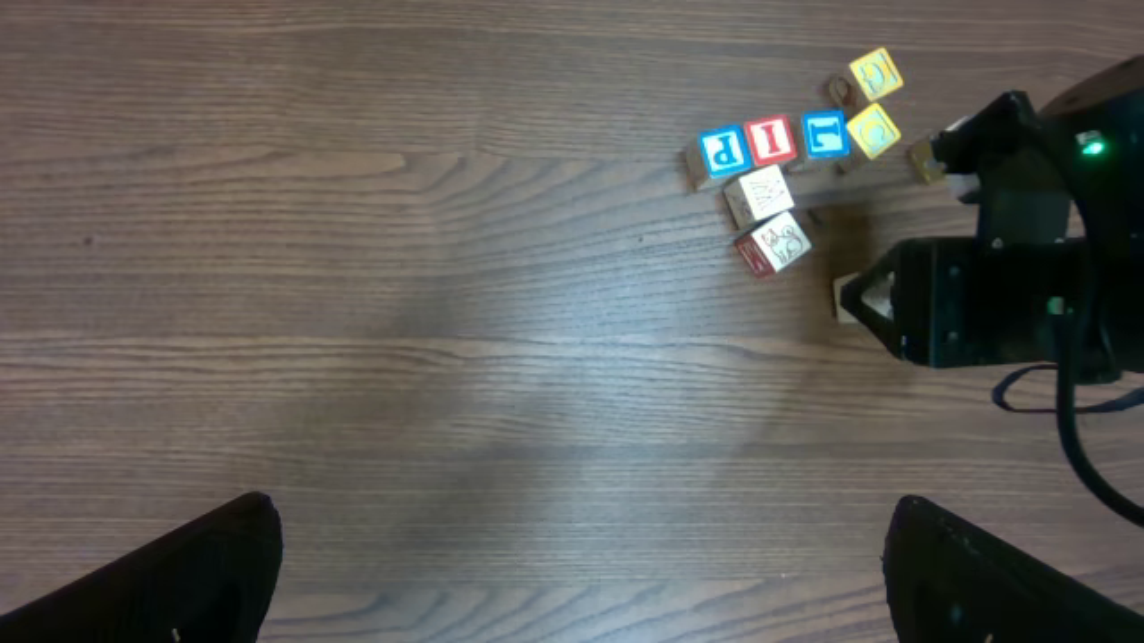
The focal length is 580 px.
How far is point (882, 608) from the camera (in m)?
0.40
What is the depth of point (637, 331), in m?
0.39
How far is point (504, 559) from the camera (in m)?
0.38
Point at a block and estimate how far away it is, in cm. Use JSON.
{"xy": [757, 193], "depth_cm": 37.7}
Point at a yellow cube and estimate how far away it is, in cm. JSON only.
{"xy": [876, 72], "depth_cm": 39.0}
